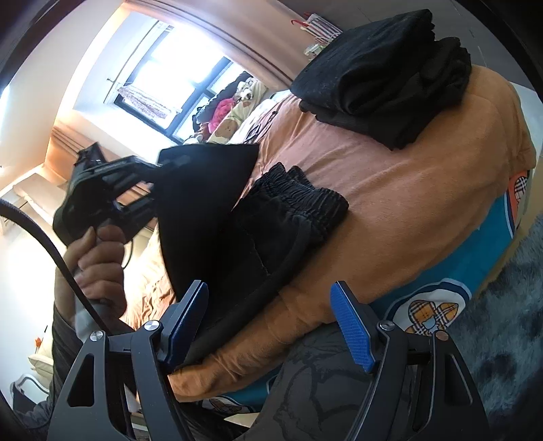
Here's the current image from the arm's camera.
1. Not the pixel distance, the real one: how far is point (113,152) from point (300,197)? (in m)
1.918 m
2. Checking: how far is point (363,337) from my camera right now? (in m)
0.071 m
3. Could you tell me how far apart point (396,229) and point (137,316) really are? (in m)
1.122 m
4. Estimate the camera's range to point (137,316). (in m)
0.854 m
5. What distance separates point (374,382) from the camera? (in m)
0.048 m
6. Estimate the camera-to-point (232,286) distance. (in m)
0.278 m
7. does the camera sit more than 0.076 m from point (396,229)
Yes
